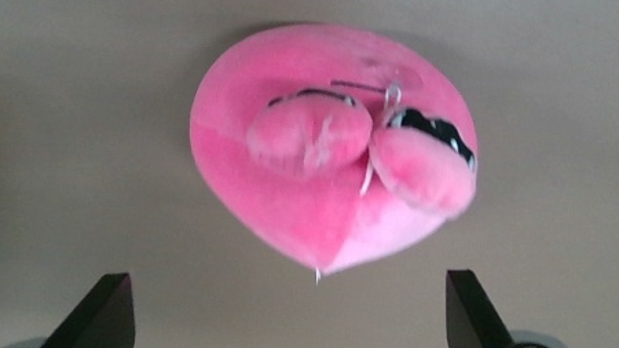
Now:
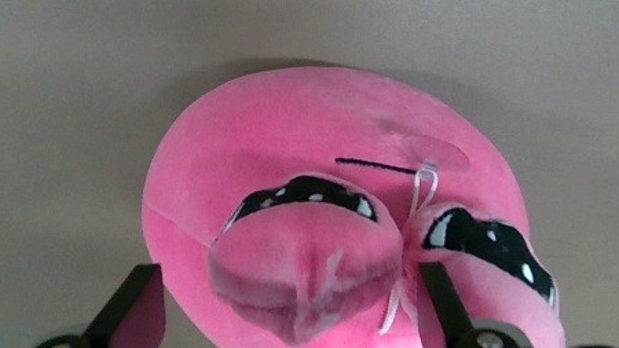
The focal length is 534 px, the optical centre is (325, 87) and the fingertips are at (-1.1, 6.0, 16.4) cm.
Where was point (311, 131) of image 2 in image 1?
[314, 64]
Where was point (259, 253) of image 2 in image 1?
[281, 123]
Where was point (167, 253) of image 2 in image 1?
[211, 156]
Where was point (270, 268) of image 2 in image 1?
[288, 130]
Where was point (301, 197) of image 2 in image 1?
[309, 96]
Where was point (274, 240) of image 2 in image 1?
[290, 114]
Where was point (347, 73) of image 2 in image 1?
[340, 28]
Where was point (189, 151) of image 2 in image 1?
[226, 81]
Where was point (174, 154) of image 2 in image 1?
[214, 84]
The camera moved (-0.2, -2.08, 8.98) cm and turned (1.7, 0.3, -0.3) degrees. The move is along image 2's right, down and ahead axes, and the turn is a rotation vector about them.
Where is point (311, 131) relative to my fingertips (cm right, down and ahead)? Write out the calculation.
Match in image 1: (314, 64)
Lens distortion: small
Without the rotation = (314, 64) rotated by (-1.7, -0.3, 0.3) degrees = (311, 80)
Parallax in y = 80 - 131 = -51 px
Pixels from centre = 80 - 87 = -7 px
Depth = (focal length · move down - pixels from centre · move ahead) / parallax = (534 · (-2.08) - (-7) · 8.98) / (-51) = (-1110.72 - (-62.86)) / (-51) = -1047.86 / (-51) = 20.5 cm
Right of the camera = (x - centre x) · depth / focal length = (311 - 325) · 20.5 / 534 = -0.5 cm
Down from the camera = (y - centre y) · depth / focal length = (131 - 87) · 20.5 / 534 = 1.7 cm
From the fingertips = (right, down, depth) - fingertips = (-0.5, 1.7, 20.5) - (-1.1, 6.0, 16.4) = (0.6, -4.3, 4.1) cm
Would the fingertips close on that exact spot? no
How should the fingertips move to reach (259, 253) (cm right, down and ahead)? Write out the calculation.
Match in image 1: (281, 123)
Lens distortion: small
Without the rotation = (281, 123) rotated by (-1.7, -0.3, 0.3) degrees = (278, 139)
Parallax in y = 139 - 253 = -114 px
Pixels from centre = 139 - 87 = 52 px
Depth = (focal length · move down - pixels from centre · move ahead) / parallax = (534 · (-2.08) - 52 · 8.98) / (-114) = (-1110.72 - 466.96) / (-114) = -1577.68 / (-114) = 13.8 cm
Right of the camera = (x - centre x) · depth / focal length = (259 - 325) · 13.8 / 534 = -1.7 cm
Down from the camera = (y - centre y) · depth / focal length = (253 - 87) · 13.8 / 534 = 4.3 cm
From the fingertips = (right, down, depth) - fingertips = (-1.7, 4.3, 13.8) - (-1.1, 6.0, 16.4) = (-0.6, -1.7, -2.6) cm
Would the fingertips close on that exact spot? no
